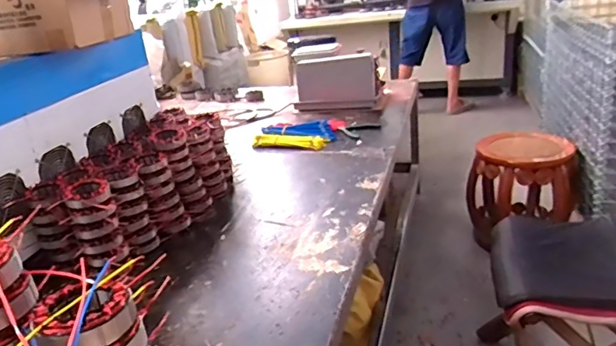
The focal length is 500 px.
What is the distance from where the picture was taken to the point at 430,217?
195.7 centimetres

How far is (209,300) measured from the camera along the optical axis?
2.846 ft

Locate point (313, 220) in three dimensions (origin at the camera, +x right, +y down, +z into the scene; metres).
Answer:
(0.007, 0.105, 1.098)

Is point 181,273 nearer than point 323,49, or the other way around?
point 181,273

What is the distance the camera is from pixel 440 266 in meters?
1.759

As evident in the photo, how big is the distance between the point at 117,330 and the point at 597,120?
149.0cm

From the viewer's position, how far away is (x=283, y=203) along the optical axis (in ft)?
3.920

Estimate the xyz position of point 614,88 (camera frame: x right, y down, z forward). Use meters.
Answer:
(0.812, -0.226, 1.414)

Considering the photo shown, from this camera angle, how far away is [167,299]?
0.887 m

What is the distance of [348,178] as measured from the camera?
50.12 inches

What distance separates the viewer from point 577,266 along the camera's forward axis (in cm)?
115.1

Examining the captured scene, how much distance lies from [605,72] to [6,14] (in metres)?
1.515

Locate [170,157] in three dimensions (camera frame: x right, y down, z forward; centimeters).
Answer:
(-31.3, -3.6, 108.5)

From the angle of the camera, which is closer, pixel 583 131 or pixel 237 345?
pixel 237 345

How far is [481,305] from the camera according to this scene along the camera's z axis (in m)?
1.565

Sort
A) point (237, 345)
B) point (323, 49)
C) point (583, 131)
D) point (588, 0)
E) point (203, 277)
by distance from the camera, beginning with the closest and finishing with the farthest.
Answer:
point (237, 345)
point (203, 277)
point (583, 131)
point (323, 49)
point (588, 0)

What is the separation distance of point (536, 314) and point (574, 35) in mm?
1103

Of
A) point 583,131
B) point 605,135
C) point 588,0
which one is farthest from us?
point 588,0

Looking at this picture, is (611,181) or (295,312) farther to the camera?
(611,181)

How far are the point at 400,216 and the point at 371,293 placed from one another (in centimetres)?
63.6

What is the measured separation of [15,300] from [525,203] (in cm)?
181.0

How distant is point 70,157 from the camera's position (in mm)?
1080

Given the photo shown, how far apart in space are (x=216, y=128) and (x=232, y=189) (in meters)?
0.173
